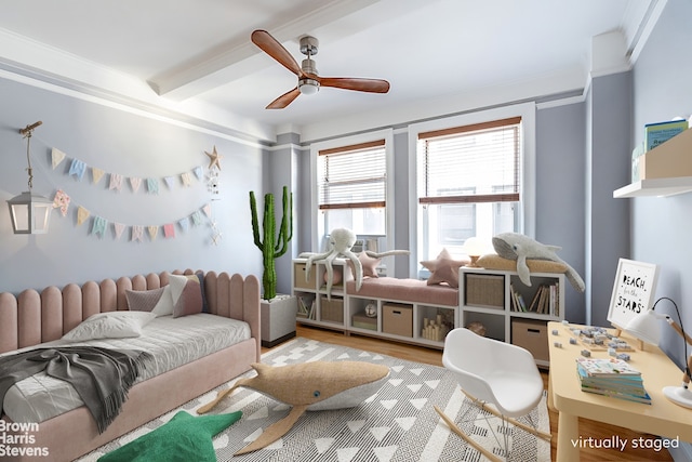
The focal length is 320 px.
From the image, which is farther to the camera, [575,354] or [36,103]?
[36,103]

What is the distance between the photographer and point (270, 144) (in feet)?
15.6

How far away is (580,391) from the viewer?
125cm

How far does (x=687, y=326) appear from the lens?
150 cm

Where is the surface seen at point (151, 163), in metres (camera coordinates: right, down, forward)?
(-1.98, -0.69, 3.29)

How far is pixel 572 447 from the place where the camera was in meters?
1.19

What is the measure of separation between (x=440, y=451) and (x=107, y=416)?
1.83 m

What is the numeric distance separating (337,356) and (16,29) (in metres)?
3.53

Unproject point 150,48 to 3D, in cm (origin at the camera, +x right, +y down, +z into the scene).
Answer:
(-157, -147, 258)

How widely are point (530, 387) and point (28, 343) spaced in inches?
129

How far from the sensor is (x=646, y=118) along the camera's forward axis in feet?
6.68

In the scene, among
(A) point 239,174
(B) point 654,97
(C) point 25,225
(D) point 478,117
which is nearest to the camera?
(B) point 654,97

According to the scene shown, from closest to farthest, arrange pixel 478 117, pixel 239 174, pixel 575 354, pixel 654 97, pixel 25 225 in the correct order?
pixel 575 354 → pixel 654 97 → pixel 25 225 → pixel 478 117 → pixel 239 174

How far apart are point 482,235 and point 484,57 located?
1.73 m

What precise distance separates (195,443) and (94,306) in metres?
1.77

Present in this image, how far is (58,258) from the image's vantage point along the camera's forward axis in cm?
262

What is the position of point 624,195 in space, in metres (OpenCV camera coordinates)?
(1.34, -0.17, 1.54)

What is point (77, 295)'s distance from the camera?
8.46 feet

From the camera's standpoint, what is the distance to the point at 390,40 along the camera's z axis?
98.5 inches

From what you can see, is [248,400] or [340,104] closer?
[248,400]

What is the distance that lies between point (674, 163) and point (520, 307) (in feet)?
5.94

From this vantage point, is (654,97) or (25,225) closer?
(654,97)

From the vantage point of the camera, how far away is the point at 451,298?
3023 millimetres
